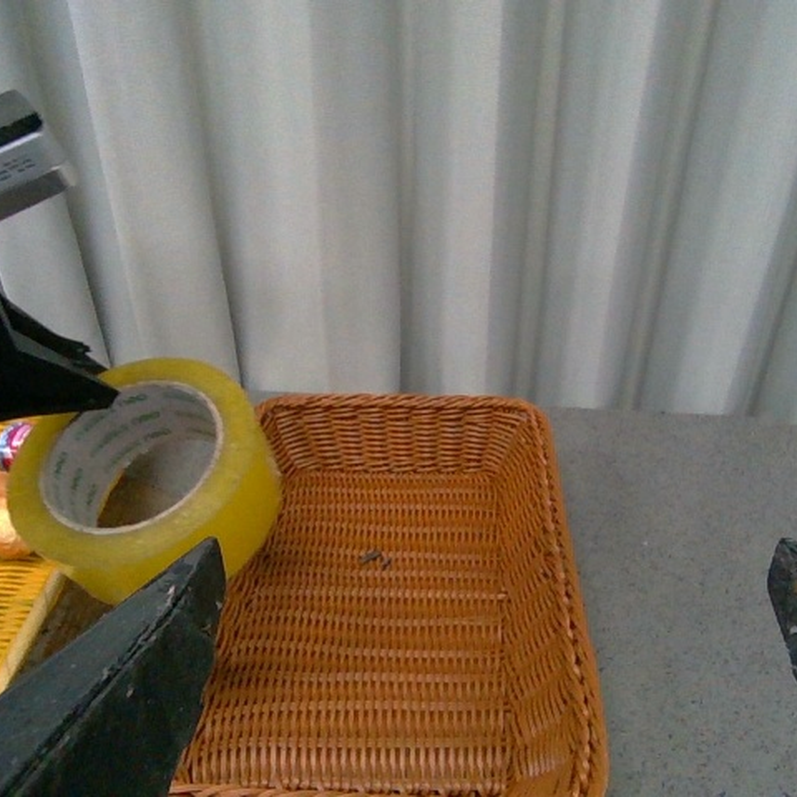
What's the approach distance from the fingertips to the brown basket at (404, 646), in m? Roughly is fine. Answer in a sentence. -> In the gripper's forward direction, the gap from the tips to the brown basket at (404, 646) measures 0.20 m.
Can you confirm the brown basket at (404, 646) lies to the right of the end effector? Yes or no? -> no
